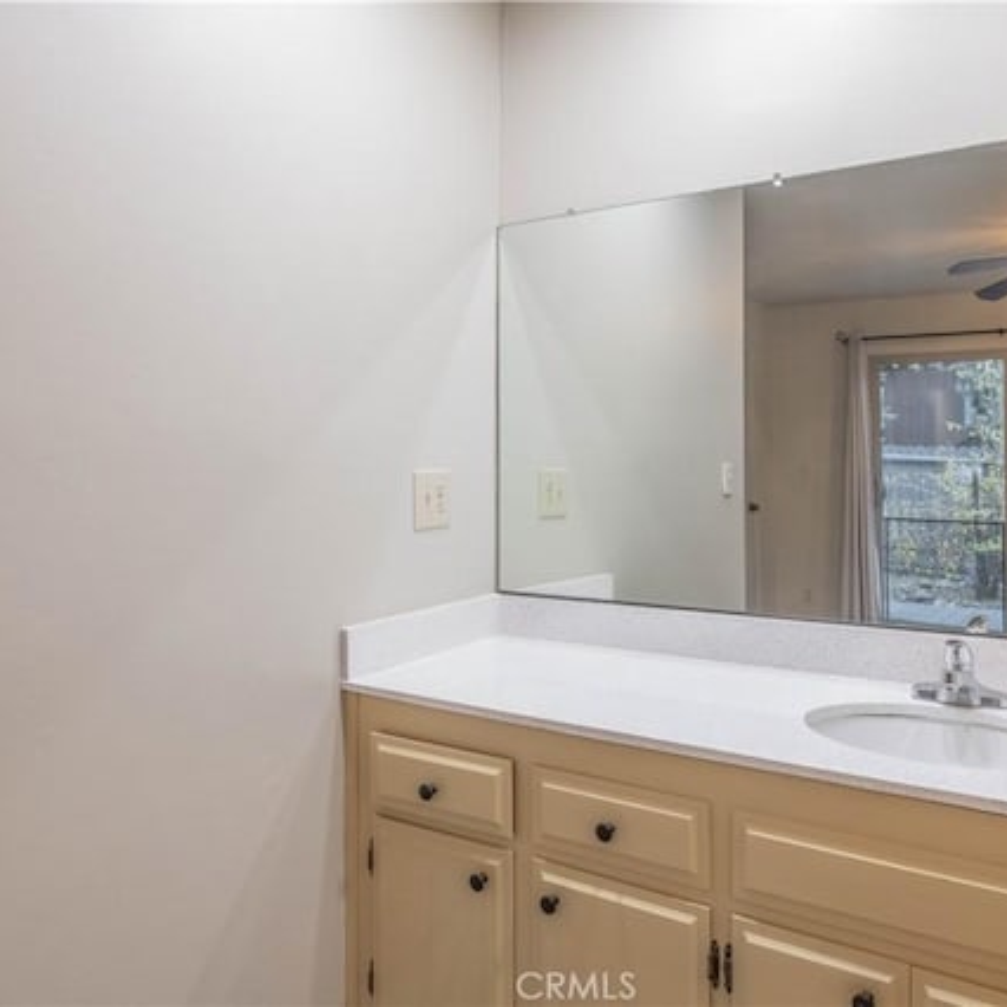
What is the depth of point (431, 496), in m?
1.87
